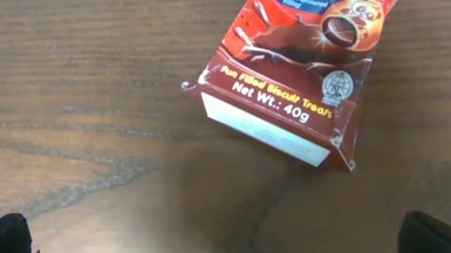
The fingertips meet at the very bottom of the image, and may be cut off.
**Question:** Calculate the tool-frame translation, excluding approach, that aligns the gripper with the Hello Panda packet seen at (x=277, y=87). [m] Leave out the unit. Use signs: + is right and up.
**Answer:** 0.025, 0.018

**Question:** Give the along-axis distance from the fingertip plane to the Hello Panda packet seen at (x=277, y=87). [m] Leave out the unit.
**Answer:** 0.059

